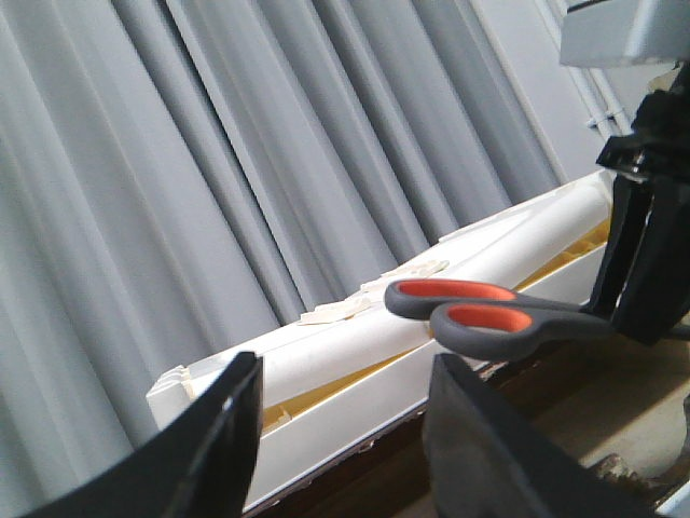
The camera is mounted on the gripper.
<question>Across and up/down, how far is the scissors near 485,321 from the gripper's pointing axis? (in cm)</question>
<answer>6.2 cm right, then 4.1 cm down</answer>
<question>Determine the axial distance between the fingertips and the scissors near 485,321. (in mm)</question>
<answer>Roughly 102 mm</answer>
